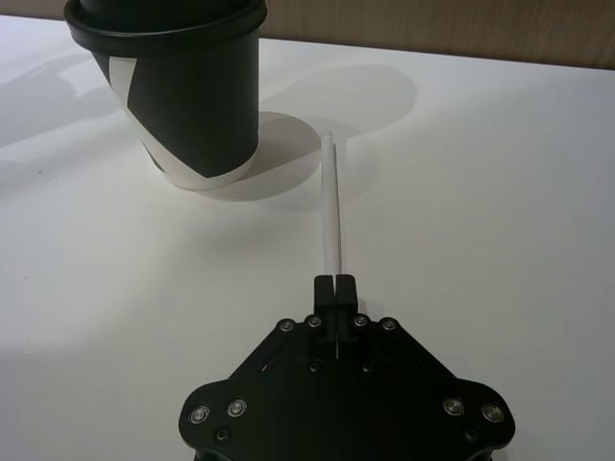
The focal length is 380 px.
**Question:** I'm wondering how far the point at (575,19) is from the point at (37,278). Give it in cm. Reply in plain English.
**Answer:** Looks like 41.5 cm.

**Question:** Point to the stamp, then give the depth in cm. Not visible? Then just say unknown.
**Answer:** unknown

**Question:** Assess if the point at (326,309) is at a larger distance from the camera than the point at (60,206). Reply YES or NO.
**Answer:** NO.

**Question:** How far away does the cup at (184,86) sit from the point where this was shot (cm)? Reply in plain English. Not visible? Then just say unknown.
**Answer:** About 16.6 cm from the camera.

